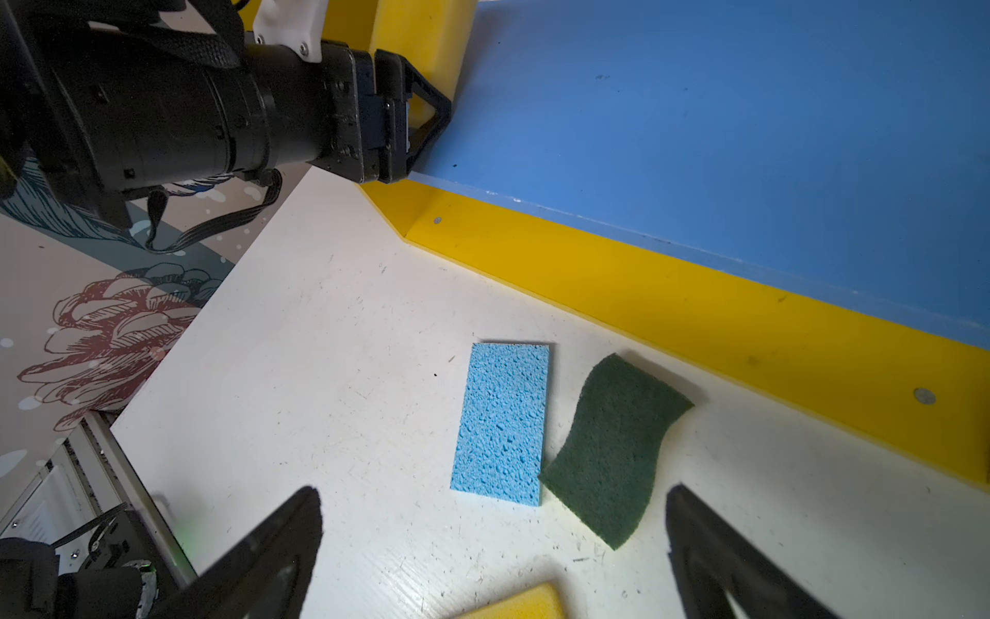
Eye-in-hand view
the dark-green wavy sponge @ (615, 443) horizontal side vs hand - right
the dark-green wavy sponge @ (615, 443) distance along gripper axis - 12.2 centimetres
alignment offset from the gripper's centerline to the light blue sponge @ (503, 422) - right by 0.7 centimetres, down by 12.6 centimetres
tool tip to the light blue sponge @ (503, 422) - 20.3 centimetres
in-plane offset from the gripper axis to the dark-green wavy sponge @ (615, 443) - right by 8.8 centimetres, down by 10.8 centimetres
